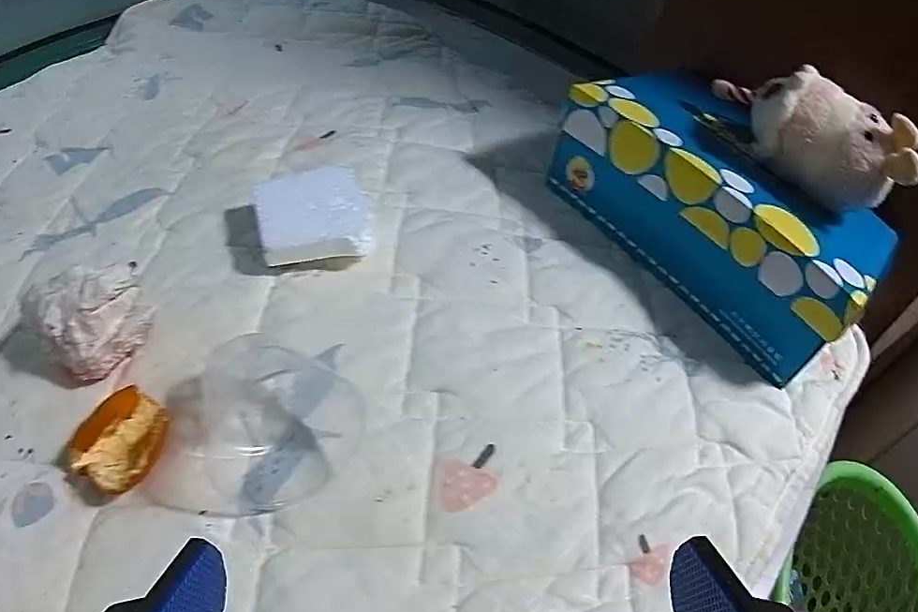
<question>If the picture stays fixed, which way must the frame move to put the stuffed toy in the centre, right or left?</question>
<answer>right</answer>
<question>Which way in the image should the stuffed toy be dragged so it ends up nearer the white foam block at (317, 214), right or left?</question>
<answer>left</answer>
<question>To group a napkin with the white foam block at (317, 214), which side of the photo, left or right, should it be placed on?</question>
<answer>left</answer>
